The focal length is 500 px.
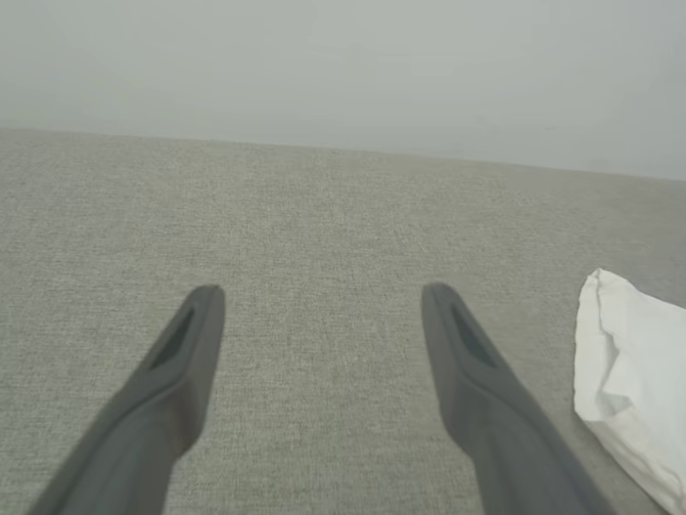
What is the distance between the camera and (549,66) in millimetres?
577

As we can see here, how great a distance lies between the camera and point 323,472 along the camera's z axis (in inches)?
7.44

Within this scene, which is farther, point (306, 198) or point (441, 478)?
point (306, 198)

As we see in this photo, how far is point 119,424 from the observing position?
7.0cm

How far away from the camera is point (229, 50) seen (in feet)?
1.725

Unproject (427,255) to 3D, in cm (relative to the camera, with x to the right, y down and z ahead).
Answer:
(5.1, -0.1, 30.6)

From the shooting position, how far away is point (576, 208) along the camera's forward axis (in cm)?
39.2

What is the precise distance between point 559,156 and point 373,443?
0.560 m

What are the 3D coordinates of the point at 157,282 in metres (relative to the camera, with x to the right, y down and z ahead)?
(-0.095, 0.013, 0.256)

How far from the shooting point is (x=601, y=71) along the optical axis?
1.929ft

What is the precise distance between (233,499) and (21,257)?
176 millimetres

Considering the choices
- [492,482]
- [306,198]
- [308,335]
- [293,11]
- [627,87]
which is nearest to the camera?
[492,482]

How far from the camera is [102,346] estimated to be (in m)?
0.220

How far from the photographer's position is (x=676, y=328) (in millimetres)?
268

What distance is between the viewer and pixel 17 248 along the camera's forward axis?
26.4 cm

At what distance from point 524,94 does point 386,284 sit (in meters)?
0.424

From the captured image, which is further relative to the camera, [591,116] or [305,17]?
[591,116]

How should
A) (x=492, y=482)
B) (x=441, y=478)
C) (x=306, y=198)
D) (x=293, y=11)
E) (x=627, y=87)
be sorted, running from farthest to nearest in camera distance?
(x=627, y=87), (x=293, y=11), (x=306, y=198), (x=441, y=478), (x=492, y=482)

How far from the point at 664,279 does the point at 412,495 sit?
9.40 inches

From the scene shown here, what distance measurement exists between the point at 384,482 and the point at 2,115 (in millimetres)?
572

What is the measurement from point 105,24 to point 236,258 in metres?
0.365

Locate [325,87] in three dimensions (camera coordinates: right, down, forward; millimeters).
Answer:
(-20, -189, 562)

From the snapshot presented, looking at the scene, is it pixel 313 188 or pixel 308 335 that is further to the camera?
pixel 313 188
